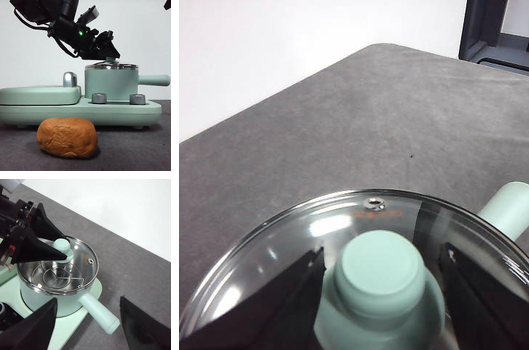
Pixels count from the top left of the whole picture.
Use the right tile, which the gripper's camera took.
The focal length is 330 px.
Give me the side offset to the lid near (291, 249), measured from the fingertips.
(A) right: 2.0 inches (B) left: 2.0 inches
(B) left: 2.0 inches
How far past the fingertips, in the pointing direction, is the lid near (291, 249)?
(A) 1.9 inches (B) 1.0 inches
(A) 1.9 inches
